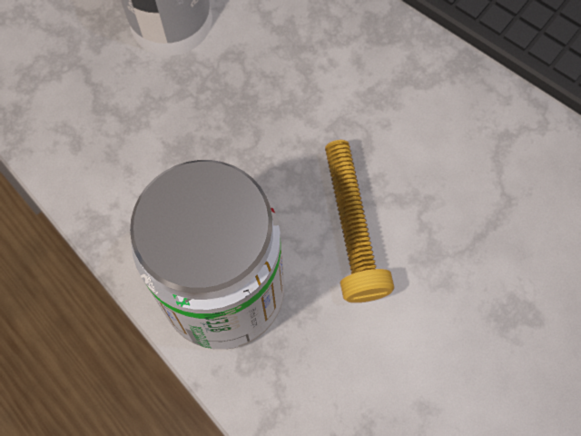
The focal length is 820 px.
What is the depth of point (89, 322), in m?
1.38
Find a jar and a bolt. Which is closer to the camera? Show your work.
Jar: pixel (210, 252), depth ≈ 38.1 cm
Bolt: pixel (355, 231), depth ≈ 48.4 cm
Compare the depths: 38.1 < 48.4
Closer: jar
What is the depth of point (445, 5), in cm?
54.8
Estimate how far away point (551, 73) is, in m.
0.53
